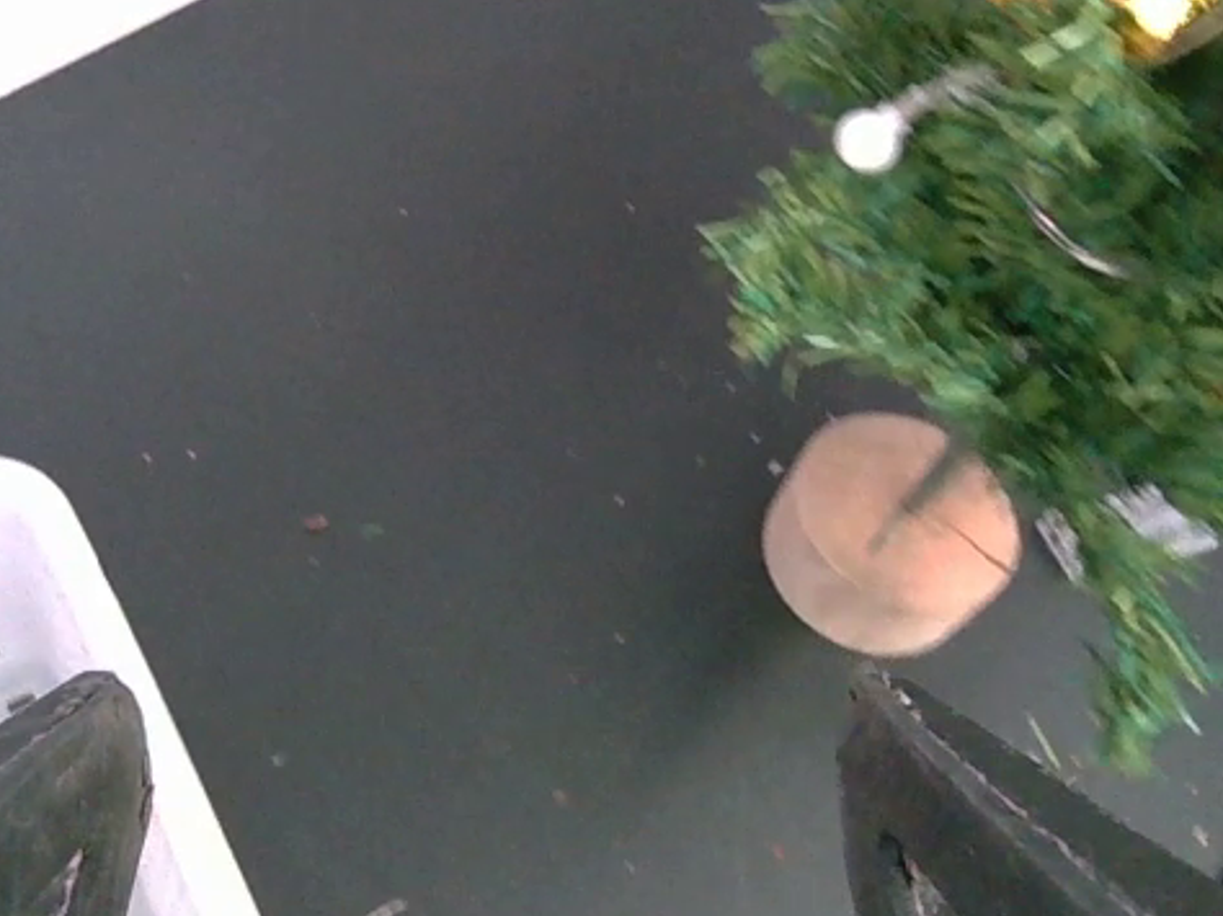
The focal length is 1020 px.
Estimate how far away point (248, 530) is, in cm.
45.9
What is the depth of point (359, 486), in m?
0.475
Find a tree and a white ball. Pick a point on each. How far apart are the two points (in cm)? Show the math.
Tree: at (1157, 372), depth ≈ 27.1 cm
White ball: at (870, 135), depth ≈ 26.5 cm
Offset in the image plane ≈ 10.1 cm
Depth offset = 27.1 − 26.5 = 0.6 cm
Total distance = √(offset in the image plane² + depth offset²) = √(10.1² + 0.6²) = 10.1 cm
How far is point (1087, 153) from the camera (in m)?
0.227
